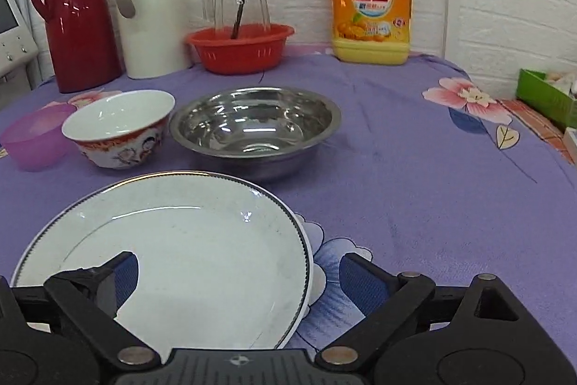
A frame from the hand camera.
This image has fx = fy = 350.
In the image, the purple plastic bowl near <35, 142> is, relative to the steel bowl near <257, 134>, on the left.
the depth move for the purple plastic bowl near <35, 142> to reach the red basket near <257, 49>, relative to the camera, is farther
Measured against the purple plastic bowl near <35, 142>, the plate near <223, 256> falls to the right in the image.
